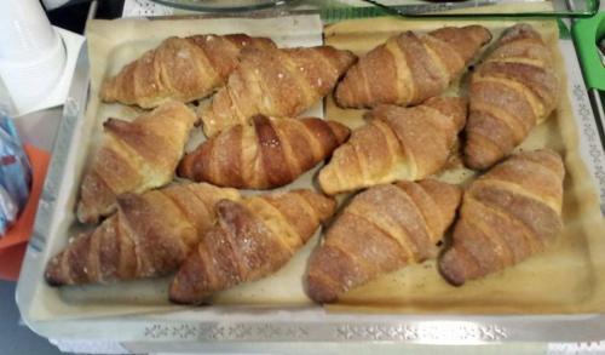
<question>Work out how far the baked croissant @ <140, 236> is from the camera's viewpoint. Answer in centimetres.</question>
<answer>63.1</answer>
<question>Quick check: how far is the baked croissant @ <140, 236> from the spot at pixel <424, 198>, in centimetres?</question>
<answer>20.0</answer>
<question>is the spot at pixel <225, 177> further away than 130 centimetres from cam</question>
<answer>nope</answer>
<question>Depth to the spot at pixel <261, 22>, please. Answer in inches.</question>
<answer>30.4</answer>
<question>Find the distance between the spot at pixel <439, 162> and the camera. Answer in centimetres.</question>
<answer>68.0</answer>
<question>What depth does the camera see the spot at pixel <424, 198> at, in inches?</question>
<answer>25.6</answer>
